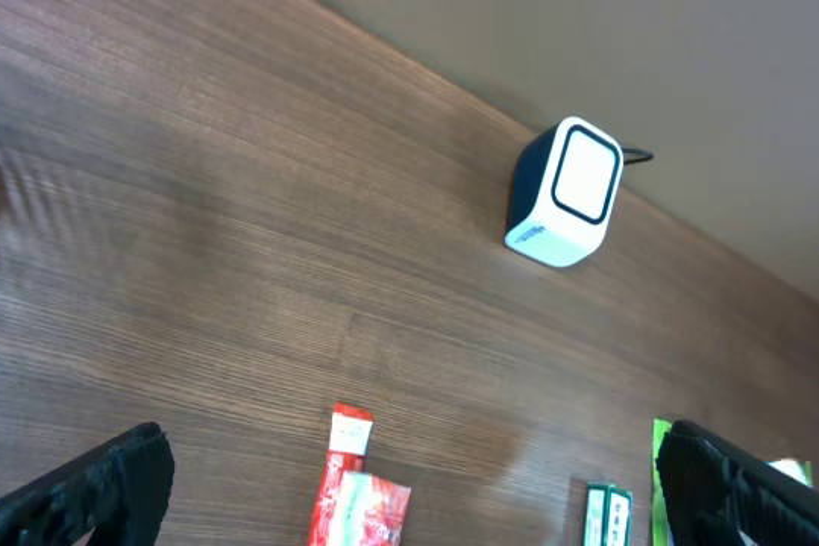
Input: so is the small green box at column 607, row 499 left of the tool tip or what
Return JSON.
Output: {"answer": false}
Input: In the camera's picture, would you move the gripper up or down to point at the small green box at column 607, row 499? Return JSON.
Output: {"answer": "down"}
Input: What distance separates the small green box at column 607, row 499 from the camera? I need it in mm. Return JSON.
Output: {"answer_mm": 457}
